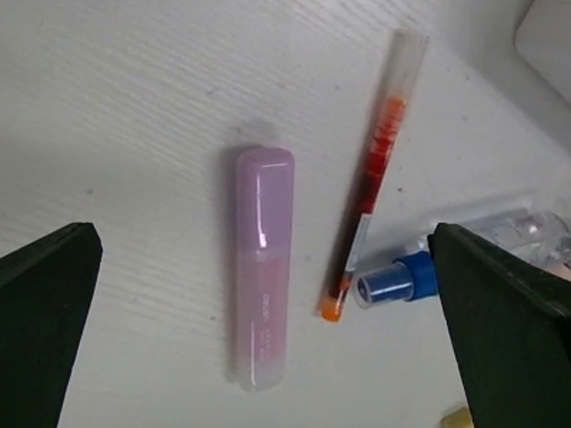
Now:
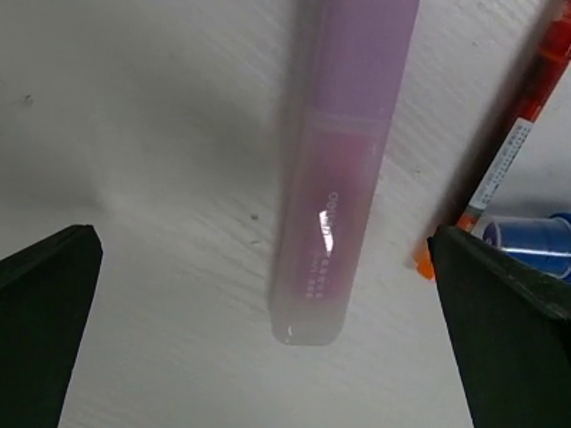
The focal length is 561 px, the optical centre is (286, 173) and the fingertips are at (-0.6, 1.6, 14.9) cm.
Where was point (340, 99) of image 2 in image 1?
[260, 242]
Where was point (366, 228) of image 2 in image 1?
[287, 306]
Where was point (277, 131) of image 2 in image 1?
[215, 257]
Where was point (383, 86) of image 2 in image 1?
[282, 225]
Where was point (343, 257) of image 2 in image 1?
[278, 329]
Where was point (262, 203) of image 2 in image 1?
[214, 308]
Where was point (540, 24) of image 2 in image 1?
[362, 155]
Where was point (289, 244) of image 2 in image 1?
[242, 332]
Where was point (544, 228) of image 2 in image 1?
[391, 272]
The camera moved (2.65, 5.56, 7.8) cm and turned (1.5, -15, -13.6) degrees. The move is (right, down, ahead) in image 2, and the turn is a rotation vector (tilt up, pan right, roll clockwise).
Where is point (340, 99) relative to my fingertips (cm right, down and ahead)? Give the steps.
Same point in image 1: (260, 242)
Lens distortion: small
Without the rotation = (260, 242) rotated by (-1.5, 15, 13.6) degrees = (390, 268)
Disparity in y = 268 - 99 = 169 px
Pixels from centre = 268 - 173 = 95 px
Depth = (focal length × move down - pixels from centre × move ahead) / disparity = (561 × 5.56 - 95 × 7.8) / 169 = (3119.16 - 741) / 169 = 2378.16 / 169 = 14.1 cm
Right of the camera = (x - centre x) × depth / focal length = (340 - 286) × 14.1 / 561 = 1.4 cm
Down from the camera = (y - centre y) × depth / focal length = (99 - 173) × 14.1 / 561 = -1.9 cm
From the fingertips = (right, down, depth) - fingertips = (1.4, -1.9, 14.1) - (-0.6, 1.6, 14.9) = (2.0, -3.5, -0.8) cm
Would closing now pinch that exact spot? no
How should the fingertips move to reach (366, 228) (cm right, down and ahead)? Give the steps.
Same point in image 1: (287, 306)
Lens distortion: small
Without the rotation = (287, 306) rotated by (-1.5, 15, 13.6) degrees = (402, 340)
Disparity in y = 340 - 228 = 112 px
Pixels from centre = 340 - 173 = 167 px
Depth = (focal length × move down - pixels from centre × move ahead) / disparity = (561 × 5.56 - 167 × 7.8) / 112 = (3119.16 - 1302.6) / 112 = 1816.56 / 112 = 16.2 cm
Right of the camera = (x - centre x) × depth / focal length = (366 - 286) × 16.2 / 561 = 2.3 cm
Down from the camera = (y - centre y) × depth / focal length = (228 - 173) × 16.2 / 561 = 1.6 cm
From the fingertips = (right, down, depth) - fingertips = (2.3, 1.6, 16.2) - (-0.6, 1.6, 14.9) = (2.9, 0.0, 1.3) cm
Would closing now pinch that exact spot? maybe
